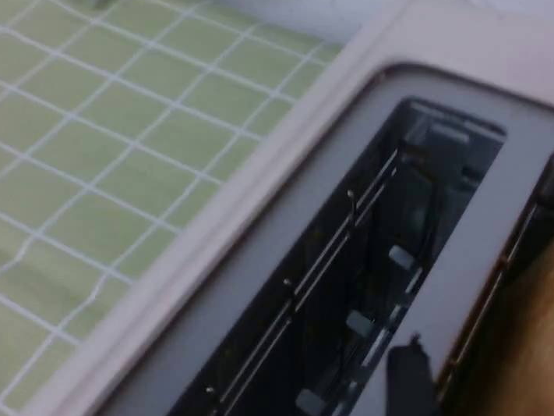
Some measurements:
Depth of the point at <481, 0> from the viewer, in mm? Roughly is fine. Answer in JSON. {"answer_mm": 415}
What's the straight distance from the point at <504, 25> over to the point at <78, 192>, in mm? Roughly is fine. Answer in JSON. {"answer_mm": 265}
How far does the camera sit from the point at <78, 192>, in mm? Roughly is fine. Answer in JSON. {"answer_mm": 393}
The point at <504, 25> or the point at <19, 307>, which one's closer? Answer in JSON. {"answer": "point at <504, 25>"}
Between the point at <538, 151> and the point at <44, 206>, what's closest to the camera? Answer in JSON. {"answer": "point at <538, 151>"}
